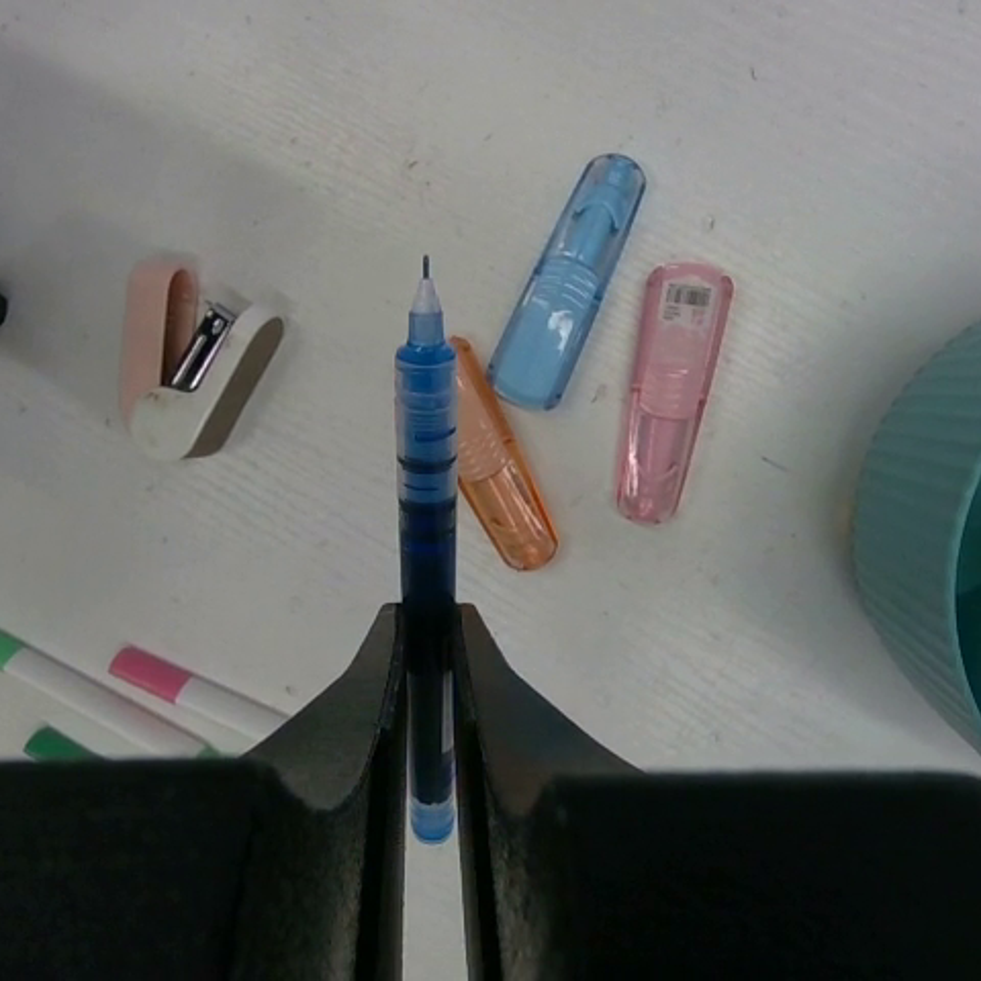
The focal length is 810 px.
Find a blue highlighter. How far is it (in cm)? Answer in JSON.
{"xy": [544, 336], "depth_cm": 26.3}
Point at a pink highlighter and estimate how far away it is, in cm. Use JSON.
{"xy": [685, 297], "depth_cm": 25.4}
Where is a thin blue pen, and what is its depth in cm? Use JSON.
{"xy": [428, 362], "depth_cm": 11.5}
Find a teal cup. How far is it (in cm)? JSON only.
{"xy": [967, 491], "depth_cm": 17.5}
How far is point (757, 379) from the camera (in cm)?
26.7
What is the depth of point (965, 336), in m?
0.230
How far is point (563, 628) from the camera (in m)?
0.290
